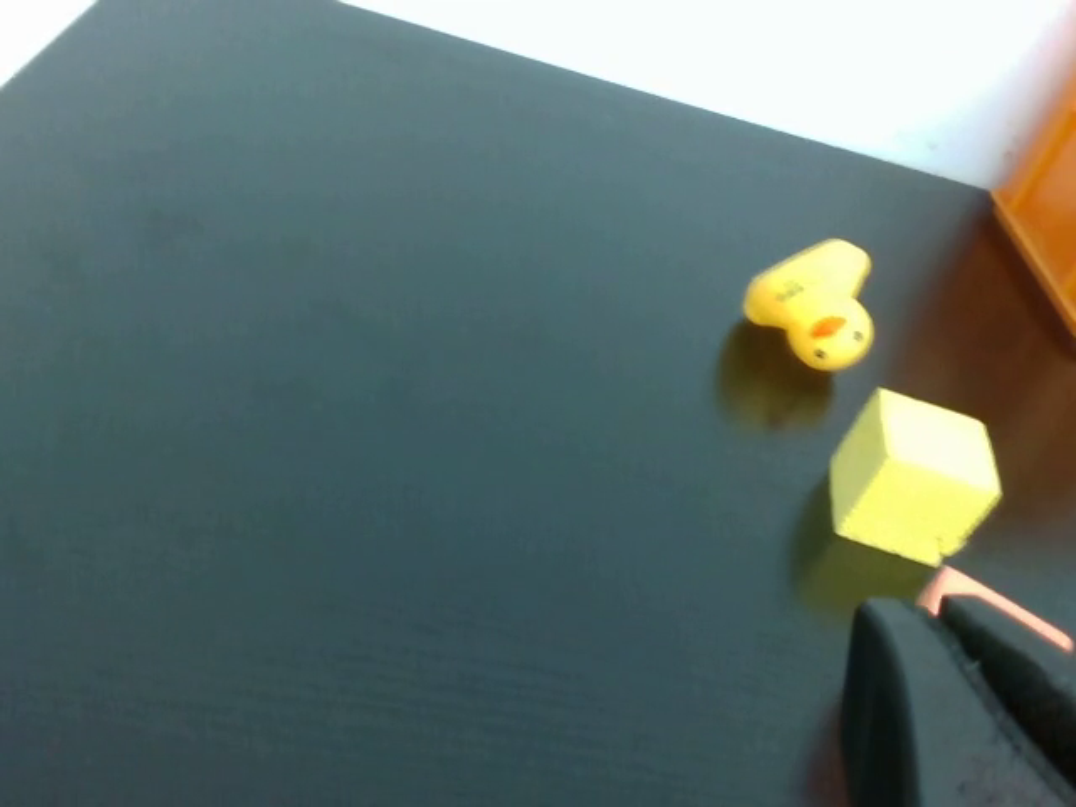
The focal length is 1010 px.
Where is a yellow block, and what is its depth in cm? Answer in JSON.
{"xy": [913, 471], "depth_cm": 30.1}
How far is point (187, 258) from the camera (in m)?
0.341
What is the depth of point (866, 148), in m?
0.578
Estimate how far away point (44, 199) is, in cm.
34.5
